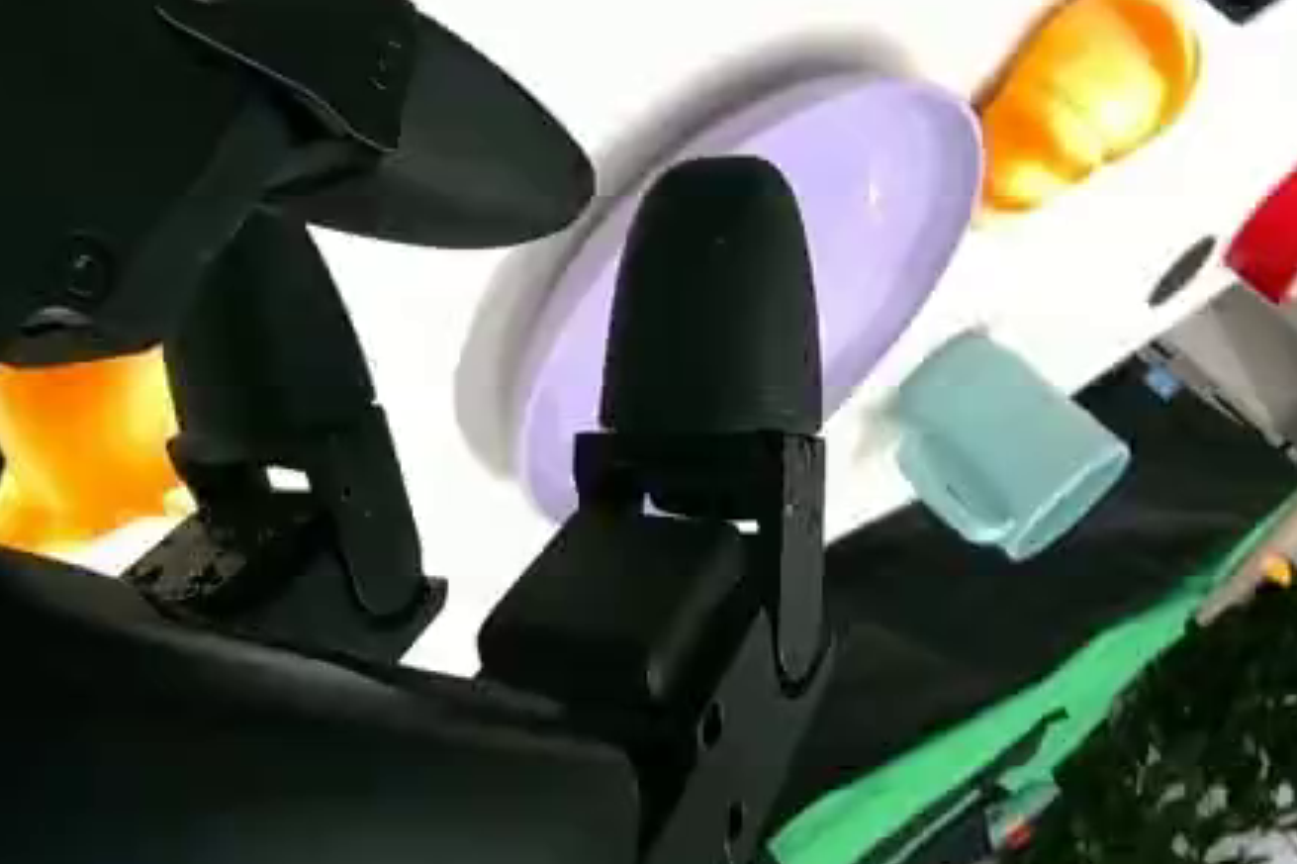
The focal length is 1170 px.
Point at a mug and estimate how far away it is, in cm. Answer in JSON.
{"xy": [1001, 452], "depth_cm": 57.1}
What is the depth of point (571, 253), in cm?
33.9
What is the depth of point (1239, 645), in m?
3.51
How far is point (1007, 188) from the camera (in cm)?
43.3
